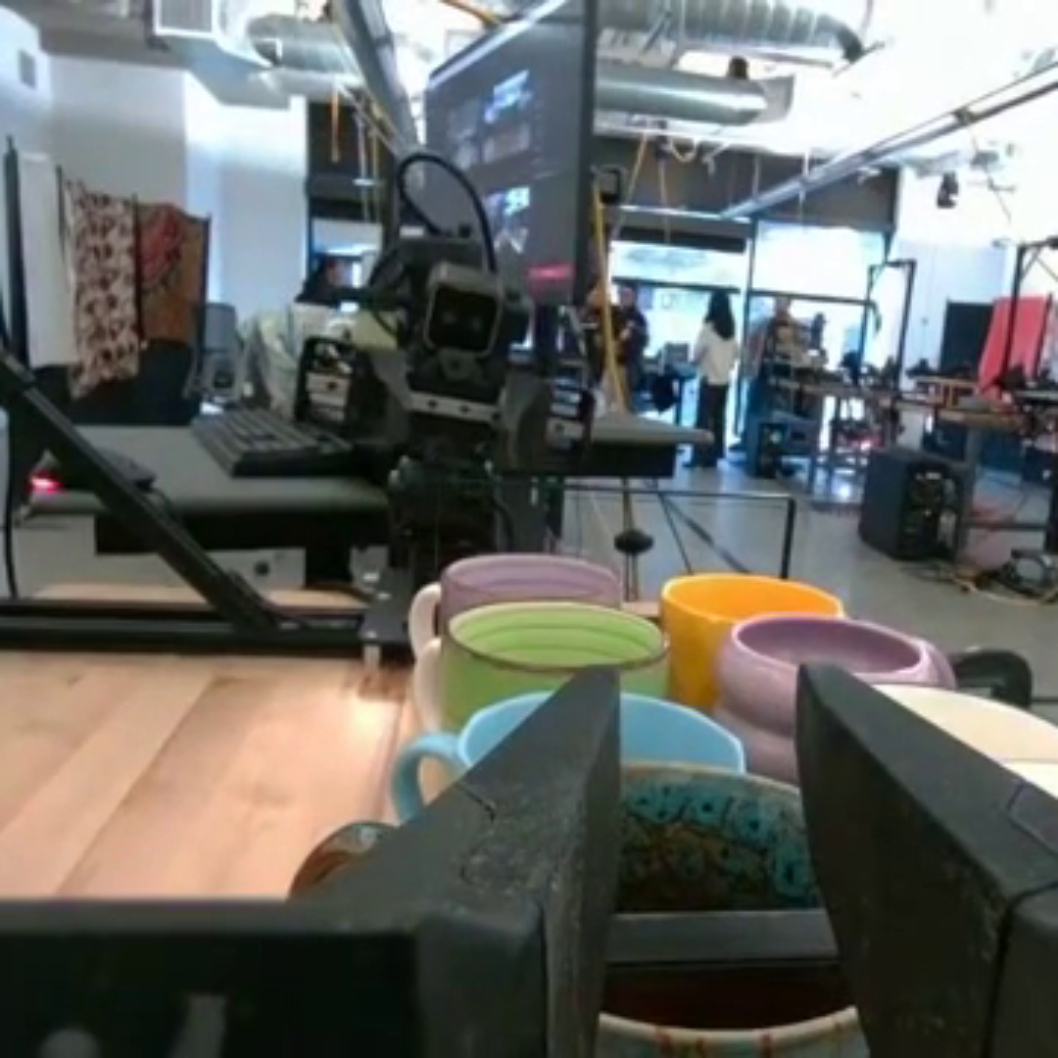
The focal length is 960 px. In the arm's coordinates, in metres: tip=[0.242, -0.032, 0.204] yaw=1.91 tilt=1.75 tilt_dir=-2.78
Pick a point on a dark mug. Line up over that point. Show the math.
Dark mug: at (706, 839)
Spot straight below the gripper: below the picture
Gap right in the picture ≈ 0.018 m
Gap up in the picture ≈ 0.120 m
Picture right, in the arm's axes = (cos(yaw), sin(yaw)) = (cos(1.91), sin(1.91)) = (-0.333, 0.943)
Picture up, in the arm's axes = (-sin(yaw), cos(yaw)) = (-0.943, -0.333)
Move = gap right × picture right + gap up × picture up = 0.018 × (-0.333, 0.943) + 0.120 × (-0.943, -0.333) = (-0.119, -0.023) m
Target = tip + move = (0.242, -0.032) + (-0.119, -0.023) = (0.123, -0.055) m
Distance to move = √((-0.119)² + (-0.023)²) = 0.121 m
Lined up to begin with (within 0.02 m)? 0.121 ≥ 0.02, so no
